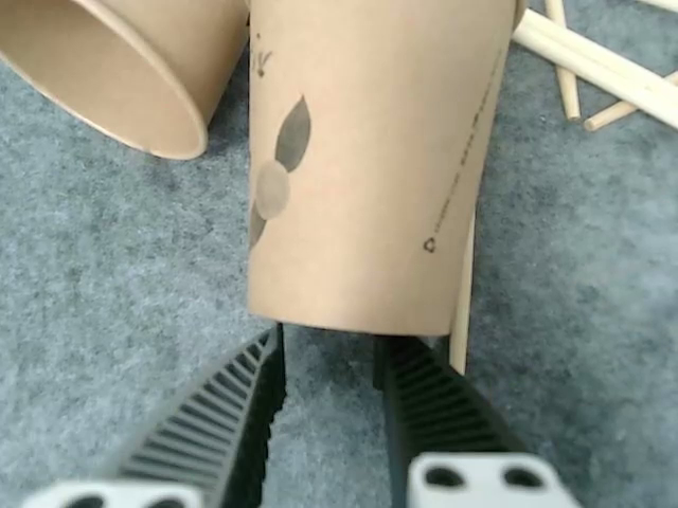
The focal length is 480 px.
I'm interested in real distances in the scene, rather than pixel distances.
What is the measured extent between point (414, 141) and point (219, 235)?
0.073 metres

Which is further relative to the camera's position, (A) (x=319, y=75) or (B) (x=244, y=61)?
(B) (x=244, y=61)

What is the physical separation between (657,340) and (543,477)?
0.244 ft

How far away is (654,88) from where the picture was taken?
0.413 feet

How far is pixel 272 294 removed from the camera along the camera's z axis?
0.317ft

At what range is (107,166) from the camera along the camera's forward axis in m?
0.151

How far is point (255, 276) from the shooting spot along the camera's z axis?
0.101 meters

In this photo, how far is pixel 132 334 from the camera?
5.56 inches

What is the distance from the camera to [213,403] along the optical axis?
93 mm

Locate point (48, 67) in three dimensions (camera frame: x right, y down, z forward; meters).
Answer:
(-0.081, -0.053, 0.141)

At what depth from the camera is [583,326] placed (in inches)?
4.92

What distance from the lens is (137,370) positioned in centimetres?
14.0

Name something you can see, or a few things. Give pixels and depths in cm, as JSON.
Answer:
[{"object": "brown paper cup", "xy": [360, 160], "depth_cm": 8.8}]

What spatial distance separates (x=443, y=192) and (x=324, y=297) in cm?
3.0

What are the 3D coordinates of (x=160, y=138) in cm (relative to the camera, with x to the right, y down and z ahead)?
(-4.9, -3.3, 14.4)

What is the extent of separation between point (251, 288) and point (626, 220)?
99mm

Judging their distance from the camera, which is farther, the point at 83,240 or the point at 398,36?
the point at 83,240
